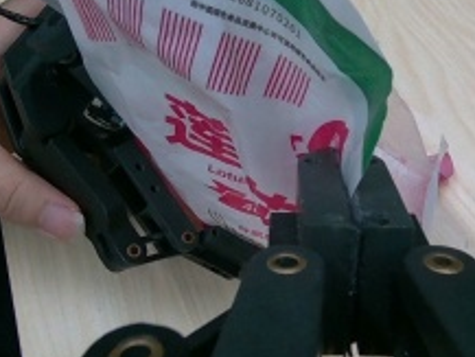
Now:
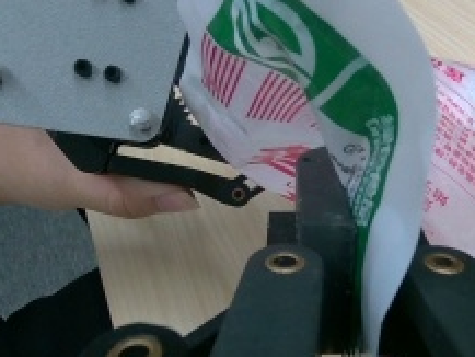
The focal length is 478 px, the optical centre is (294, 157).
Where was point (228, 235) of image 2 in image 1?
hidden
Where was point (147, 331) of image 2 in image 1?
on the gripper
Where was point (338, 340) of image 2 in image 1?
on the gripper
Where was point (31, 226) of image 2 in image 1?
out of view
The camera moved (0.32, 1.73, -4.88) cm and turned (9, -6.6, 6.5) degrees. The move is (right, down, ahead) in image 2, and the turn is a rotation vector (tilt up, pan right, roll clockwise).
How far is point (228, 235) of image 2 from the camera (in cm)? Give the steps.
Match in image 1: hidden, so can't triangulate
Depth ≈ 29.7 cm
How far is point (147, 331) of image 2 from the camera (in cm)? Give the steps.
Match in image 1: it moves with the camera, so can't triangulate
Depth ≈ 6.0 cm
